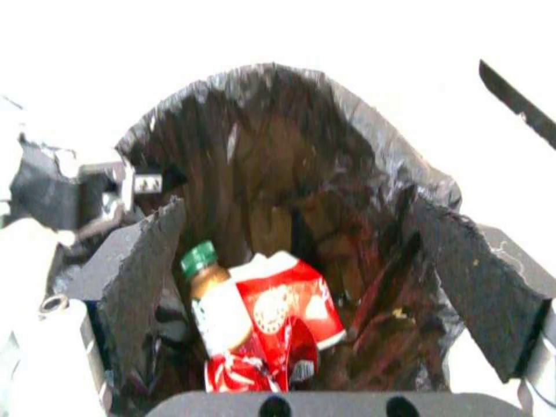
Please report the distance between the lens and the spot at (110, 110). [cm] Digits only. 45.6
What's the as-the-crow-flies distance from the green-capped bottle at (215, 295) to the red-white snack packet at (284, 302)? [cm] Digits only. 7.9
For this image, is the camera closer to the spot at (105, 93) or not, when compared with the spot at (167, 313)? Yes or no? No.
From this vantage point, how far off is the red-white snack packet at (284, 302)? [cm] Digits only. 32.3
Is the spot at (208, 83) located more distant from the camera compared to the green-capped bottle at (215, 295)? Yes or no? No.
How far are the spot at (208, 83) and the spot at (341, 58) from each other? [cm] Digits only. 51.1
Which is closest to the camera between the spot at (290, 166) and the spot at (341, 58)? spot at (290, 166)
Please determine how far apart the spot at (105, 93) and the spot at (340, 258) are. [cm] Digits only. 40.5
